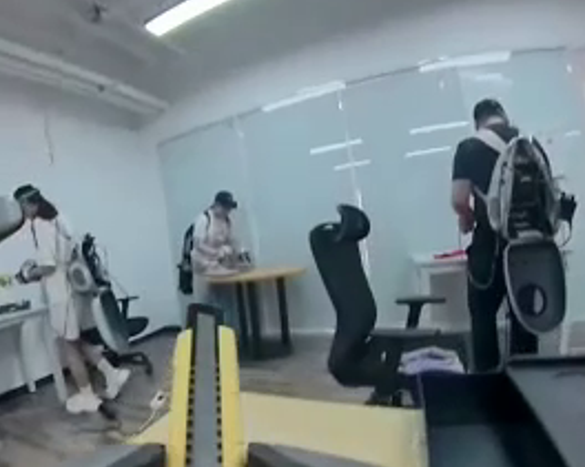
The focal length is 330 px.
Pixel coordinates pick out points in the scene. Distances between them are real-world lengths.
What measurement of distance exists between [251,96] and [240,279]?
1962 mm

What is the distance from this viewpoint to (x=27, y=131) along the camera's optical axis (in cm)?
235.3

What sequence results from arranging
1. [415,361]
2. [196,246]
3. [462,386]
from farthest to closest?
[196,246] > [415,361] > [462,386]

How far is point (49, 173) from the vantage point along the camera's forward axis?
249.8cm

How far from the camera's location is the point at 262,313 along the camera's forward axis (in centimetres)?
326.6

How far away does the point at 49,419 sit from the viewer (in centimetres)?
155.5

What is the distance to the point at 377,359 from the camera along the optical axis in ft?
4.43

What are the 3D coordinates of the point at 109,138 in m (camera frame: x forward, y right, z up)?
(3.225, -1.905, 1.090)

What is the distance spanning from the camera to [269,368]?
2.43 metres

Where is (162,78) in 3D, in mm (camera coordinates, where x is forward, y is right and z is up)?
(3629, -1434, 1876)

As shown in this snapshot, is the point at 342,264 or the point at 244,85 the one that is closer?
the point at 342,264

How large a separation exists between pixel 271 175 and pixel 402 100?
137.2cm

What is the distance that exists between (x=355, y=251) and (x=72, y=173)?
267.2cm

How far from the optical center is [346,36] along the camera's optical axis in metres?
3.06

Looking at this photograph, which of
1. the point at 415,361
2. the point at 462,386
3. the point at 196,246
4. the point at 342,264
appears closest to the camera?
the point at 462,386

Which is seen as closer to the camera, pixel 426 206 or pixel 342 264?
pixel 342 264

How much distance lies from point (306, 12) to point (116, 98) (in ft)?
6.75

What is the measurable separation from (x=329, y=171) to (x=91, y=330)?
2.43m

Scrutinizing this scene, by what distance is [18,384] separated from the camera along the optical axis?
1.88 meters

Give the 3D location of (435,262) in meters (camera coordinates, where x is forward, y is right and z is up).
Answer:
(2.061, 0.876, -0.160)

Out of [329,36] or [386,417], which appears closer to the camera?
[386,417]

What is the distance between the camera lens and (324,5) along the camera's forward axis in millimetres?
3075

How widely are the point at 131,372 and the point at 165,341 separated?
85.5 centimetres
